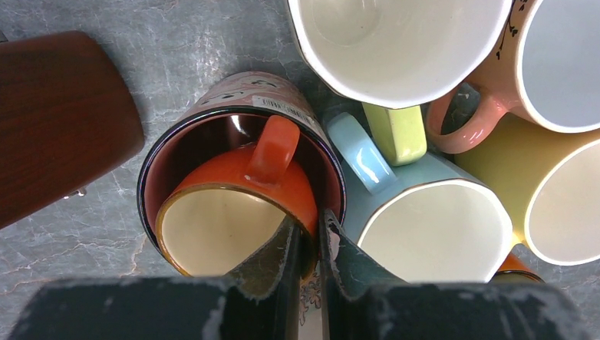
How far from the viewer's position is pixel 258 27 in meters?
0.221

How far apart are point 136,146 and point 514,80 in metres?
0.229

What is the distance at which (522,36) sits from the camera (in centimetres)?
13.3

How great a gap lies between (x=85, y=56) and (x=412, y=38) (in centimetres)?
18.5

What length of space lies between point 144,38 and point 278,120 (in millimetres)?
154

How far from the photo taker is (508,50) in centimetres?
14.1

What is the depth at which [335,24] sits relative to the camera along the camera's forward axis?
0.702 ft

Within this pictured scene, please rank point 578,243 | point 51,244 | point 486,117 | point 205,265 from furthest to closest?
point 51,244 > point 578,243 > point 486,117 > point 205,265

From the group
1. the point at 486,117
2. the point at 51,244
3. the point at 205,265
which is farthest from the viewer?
the point at 51,244

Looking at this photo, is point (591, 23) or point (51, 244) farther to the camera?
point (51, 244)

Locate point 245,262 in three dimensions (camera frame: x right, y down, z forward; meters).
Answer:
(-0.014, 0.024, 0.088)

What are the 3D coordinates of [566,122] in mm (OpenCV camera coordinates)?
(129, -23, 154)

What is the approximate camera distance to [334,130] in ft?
0.522

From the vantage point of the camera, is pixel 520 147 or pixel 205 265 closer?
pixel 205 265

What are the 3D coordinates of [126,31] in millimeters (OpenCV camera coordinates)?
(-111, -89, 217)

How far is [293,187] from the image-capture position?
0.128m

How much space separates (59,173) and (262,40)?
0.141 m

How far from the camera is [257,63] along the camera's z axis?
0.230m

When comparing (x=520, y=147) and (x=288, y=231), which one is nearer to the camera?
(x=288, y=231)

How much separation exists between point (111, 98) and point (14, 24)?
7.5cm

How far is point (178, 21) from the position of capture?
0.712ft

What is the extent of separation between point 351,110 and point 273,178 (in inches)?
5.67

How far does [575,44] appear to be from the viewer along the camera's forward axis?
0.598 ft
